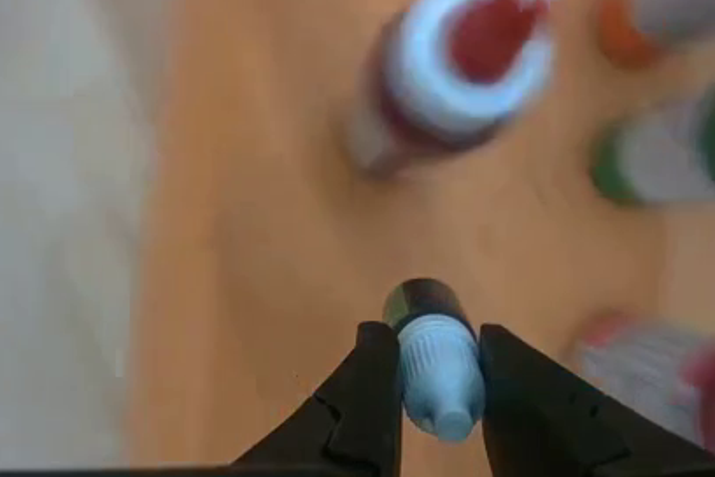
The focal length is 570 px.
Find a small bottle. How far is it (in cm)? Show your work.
Location: (461, 56)
Edge pixels: (404, 12), (500, 126)
Size in pixels = sqrt((500 - 404)^2 + (126 - 12)^2) = 149 px
Actual size ≈ 2.9 cm
Distance = focal length * actual size / size in pixels = 570 * 2.9 / 149 = 11.1 cm
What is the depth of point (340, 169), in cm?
20.3
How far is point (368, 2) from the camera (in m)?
0.204
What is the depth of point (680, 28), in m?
0.183
